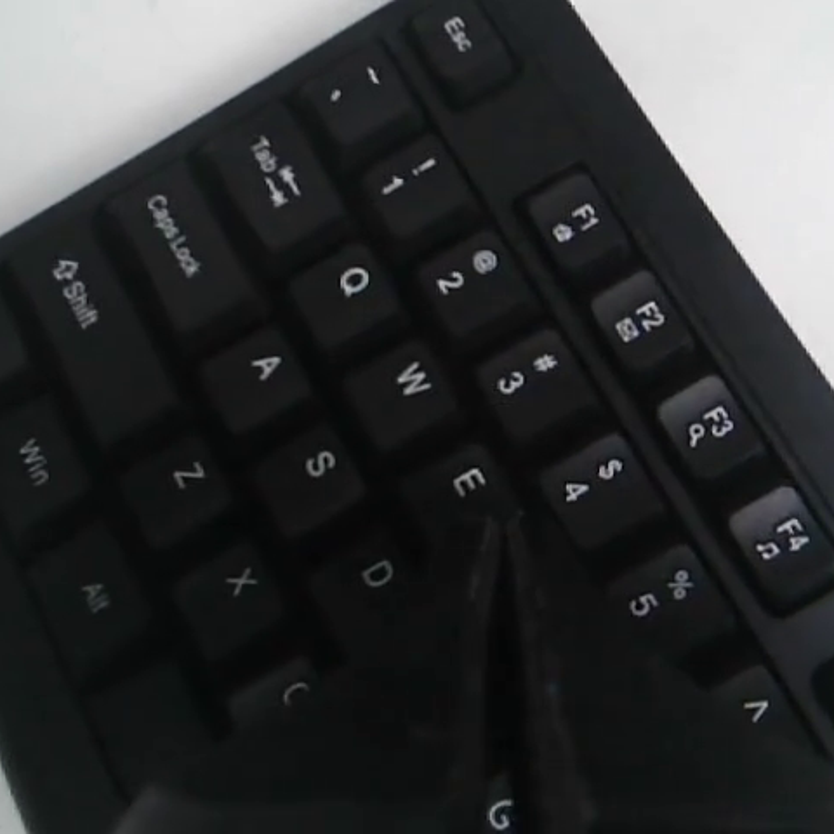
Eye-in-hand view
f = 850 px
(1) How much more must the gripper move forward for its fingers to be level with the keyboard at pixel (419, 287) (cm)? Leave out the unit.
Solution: 3.2
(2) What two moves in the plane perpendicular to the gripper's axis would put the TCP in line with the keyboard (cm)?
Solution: 1.2 to the left, 4.0 up
